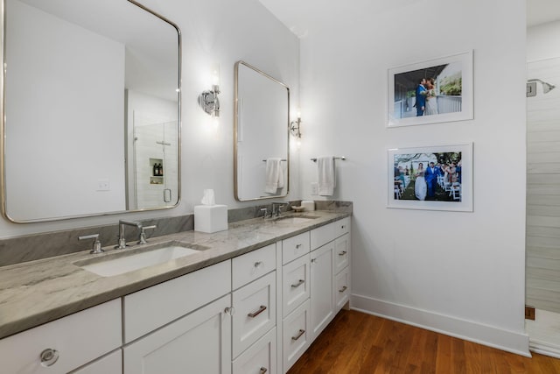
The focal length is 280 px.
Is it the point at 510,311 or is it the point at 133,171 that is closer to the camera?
the point at 133,171

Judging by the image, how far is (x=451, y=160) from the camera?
2.19m

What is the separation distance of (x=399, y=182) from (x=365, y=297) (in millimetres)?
1079

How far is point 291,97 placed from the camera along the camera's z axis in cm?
282

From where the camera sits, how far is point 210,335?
3.75 ft

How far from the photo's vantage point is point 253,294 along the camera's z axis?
4.54 feet

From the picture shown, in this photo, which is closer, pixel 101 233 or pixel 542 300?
pixel 101 233

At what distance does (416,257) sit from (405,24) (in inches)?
76.6

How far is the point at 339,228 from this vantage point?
94.3 inches

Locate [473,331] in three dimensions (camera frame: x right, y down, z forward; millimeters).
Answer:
(1449, 1080, 2129)

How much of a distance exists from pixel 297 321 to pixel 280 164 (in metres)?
1.34

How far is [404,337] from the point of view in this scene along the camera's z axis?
7.10 feet

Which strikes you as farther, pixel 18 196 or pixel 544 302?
pixel 544 302

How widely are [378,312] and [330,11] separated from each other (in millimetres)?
2656

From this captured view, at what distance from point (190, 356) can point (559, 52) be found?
11.7ft

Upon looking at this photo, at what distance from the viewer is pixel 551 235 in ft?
8.29

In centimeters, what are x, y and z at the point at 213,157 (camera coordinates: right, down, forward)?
(-46, -20, 194)

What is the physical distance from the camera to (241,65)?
7.06 ft

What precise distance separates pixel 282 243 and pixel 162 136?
0.90 metres

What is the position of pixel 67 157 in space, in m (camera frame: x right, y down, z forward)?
(-0.90, -0.13, 1.21)

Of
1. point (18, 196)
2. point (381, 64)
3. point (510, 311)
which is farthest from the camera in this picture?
point (381, 64)

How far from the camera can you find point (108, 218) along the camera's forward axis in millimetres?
1365

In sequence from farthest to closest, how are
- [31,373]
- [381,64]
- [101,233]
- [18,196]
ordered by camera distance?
[381,64]
[101,233]
[18,196]
[31,373]
